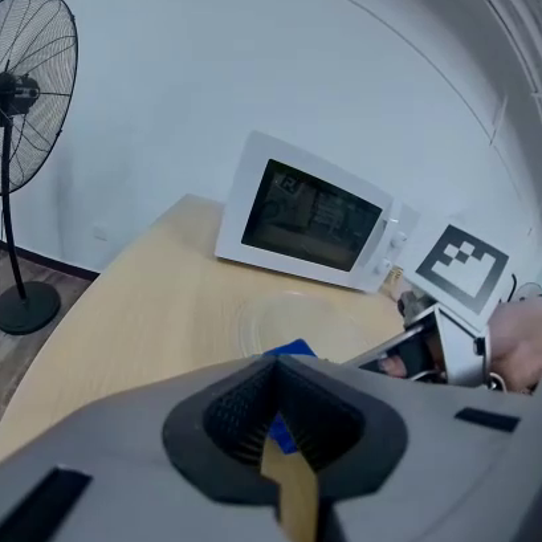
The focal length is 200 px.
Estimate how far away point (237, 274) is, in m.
0.386
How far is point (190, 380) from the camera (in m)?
0.075
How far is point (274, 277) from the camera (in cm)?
43.0
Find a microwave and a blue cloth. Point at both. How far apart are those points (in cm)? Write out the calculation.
Microwave: at (297, 215), depth ≈ 38.4 cm
Blue cloth: at (294, 347), depth ≈ 18.1 cm
Difference in the image plane ≈ 16.7 cm
Depth difference = 38.4 − 18.1 = 20.3 cm
Total distance = √(difference in the image plane² + depth difference²) = √(16.7² + 20.3²) = 26.3 cm
